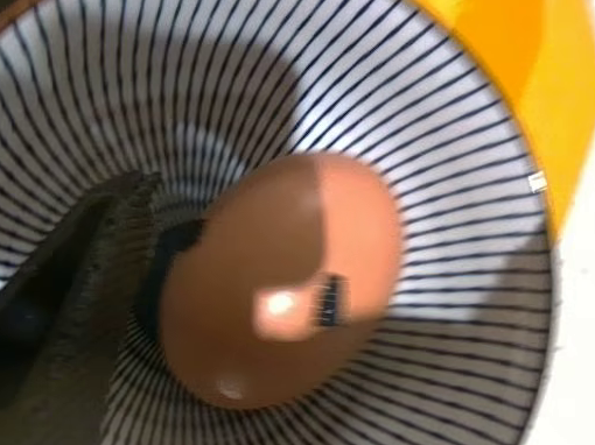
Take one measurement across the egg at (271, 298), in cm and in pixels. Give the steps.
Physical size ≈ 5.6 cm
Edge pixels: (198, 399), (368, 165)
Apparent size = sqrt((368 - 198)^2 + (399 - 165)^2) = 289 px
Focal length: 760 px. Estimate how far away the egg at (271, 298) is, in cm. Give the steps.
Depth = focal length * physical size / apparent size = 760 * 5.6 / 289 = 14.7 cm
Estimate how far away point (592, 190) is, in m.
0.225
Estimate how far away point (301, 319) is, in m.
0.137
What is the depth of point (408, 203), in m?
0.152
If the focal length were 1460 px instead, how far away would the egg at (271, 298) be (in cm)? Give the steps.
Depth = focal length * physical size / apparent size = 1460 * 5.6 / 289 = 28.3 cm
